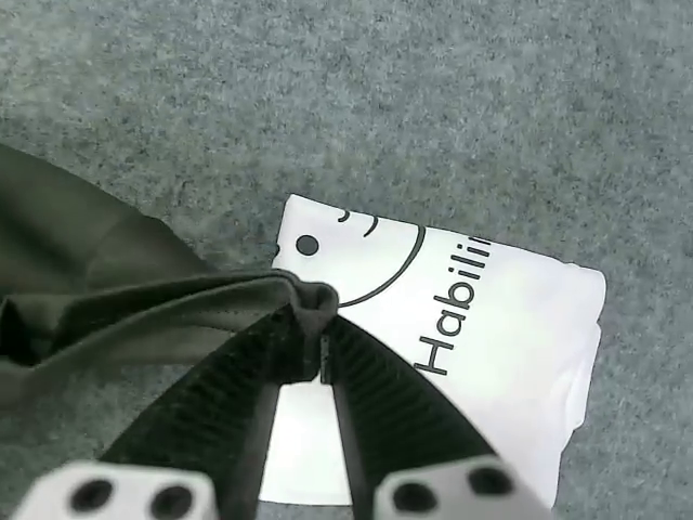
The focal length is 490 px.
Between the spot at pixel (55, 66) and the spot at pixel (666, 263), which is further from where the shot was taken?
The spot at pixel (666, 263)
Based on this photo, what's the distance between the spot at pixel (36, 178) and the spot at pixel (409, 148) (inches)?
6.7 inches
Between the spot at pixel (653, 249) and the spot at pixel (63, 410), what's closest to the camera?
The spot at pixel (63, 410)
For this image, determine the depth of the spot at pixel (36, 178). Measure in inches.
8.2 inches
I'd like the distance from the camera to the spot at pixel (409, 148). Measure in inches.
9.8 inches
